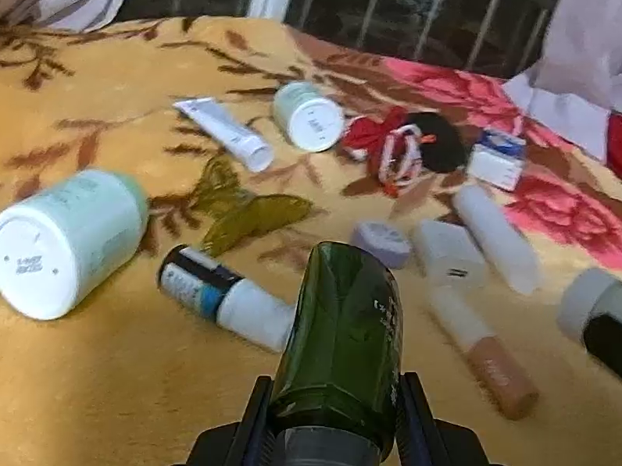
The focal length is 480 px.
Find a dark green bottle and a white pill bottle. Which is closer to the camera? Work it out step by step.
Dark green bottle: pixel (334, 403), depth ≈ 10.1 cm
White pill bottle: pixel (64, 238), depth ≈ 14.5 cm
Depths: 10.1 < 14.5
Closer to the camera: dark green bottle
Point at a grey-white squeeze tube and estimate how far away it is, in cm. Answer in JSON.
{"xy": [502, 245], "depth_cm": 32.4}
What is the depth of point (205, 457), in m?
0.086
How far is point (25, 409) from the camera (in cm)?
12.7
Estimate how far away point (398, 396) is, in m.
0.116
